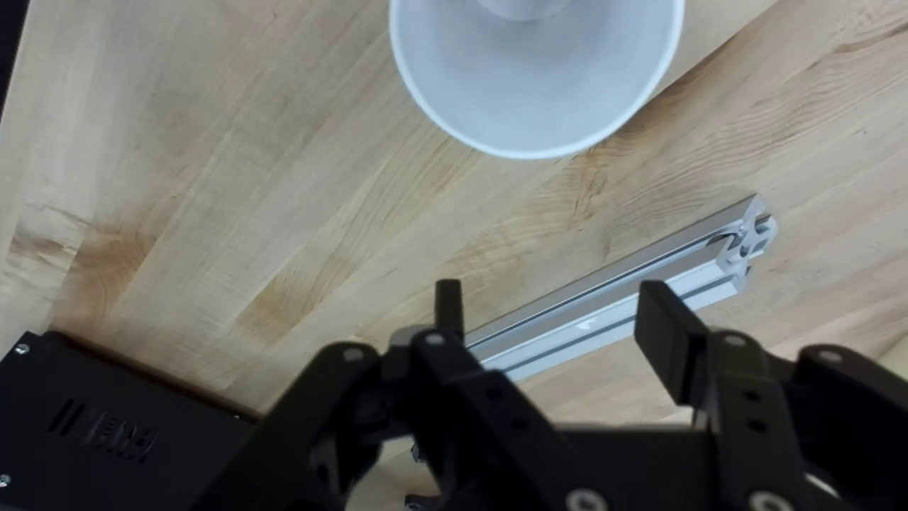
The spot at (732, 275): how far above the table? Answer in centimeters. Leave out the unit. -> 3.2
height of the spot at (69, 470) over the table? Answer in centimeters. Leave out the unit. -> 11.1
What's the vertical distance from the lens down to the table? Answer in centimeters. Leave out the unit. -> 27.2
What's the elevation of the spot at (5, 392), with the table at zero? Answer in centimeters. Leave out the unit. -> 6.9
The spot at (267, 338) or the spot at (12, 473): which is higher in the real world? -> spot at (12, 473)
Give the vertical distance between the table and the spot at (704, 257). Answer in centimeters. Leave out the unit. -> 3.0
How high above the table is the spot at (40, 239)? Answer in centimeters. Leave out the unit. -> 0.0
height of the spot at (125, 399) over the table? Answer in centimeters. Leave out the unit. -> 4.1
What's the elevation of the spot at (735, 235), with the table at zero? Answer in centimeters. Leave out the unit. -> 1.7
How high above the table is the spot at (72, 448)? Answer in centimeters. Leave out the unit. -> 9.5
